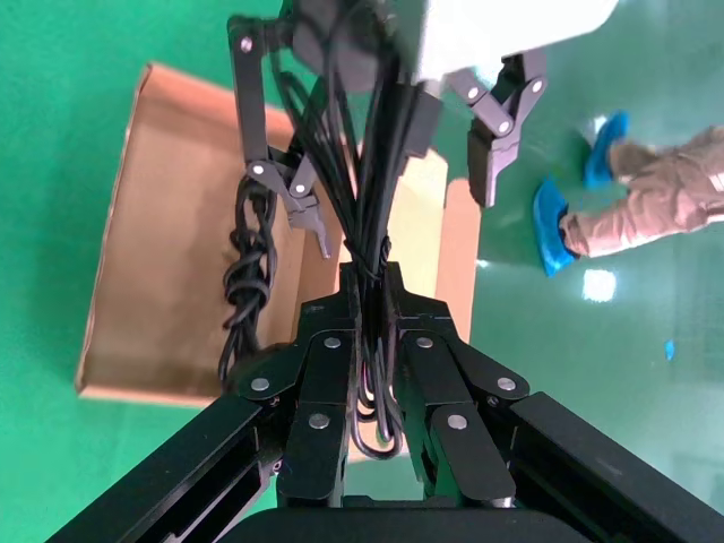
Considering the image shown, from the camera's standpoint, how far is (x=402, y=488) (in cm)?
49.2

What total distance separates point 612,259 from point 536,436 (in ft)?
2.409

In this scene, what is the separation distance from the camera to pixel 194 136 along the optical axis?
396mm

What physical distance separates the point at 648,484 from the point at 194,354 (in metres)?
0.355

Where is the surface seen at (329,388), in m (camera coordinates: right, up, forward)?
(-0.007, -0.023, 0.098)

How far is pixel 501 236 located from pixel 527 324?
114mm

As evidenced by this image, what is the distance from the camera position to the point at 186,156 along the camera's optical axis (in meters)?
0.391

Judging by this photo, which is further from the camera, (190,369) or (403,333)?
(190,369)

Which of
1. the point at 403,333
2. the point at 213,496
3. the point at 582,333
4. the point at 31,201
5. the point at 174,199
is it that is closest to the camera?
the point at 213,496

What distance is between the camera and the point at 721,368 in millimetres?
921

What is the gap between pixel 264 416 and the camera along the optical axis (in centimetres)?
9.5

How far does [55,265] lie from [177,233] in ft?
0.287

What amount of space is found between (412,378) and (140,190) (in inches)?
12.98

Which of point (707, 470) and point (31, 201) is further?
point (707, 470)

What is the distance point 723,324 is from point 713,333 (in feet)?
0.156

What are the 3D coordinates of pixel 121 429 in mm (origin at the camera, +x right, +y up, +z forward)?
(-177, -116, 352)

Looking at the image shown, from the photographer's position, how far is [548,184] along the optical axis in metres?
0.661

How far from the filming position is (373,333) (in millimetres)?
147

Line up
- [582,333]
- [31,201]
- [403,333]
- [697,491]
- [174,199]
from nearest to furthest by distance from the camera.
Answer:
1. [403,333]
2. [31,201]
3. [174,199]
4. [582,333]
5. [697,491]

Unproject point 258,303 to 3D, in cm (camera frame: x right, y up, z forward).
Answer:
(-8.1, -2.5, 38.0)

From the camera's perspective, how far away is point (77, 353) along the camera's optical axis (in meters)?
0.340

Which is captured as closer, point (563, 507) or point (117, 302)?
point (563, 507)

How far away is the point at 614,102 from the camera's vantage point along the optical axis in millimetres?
786
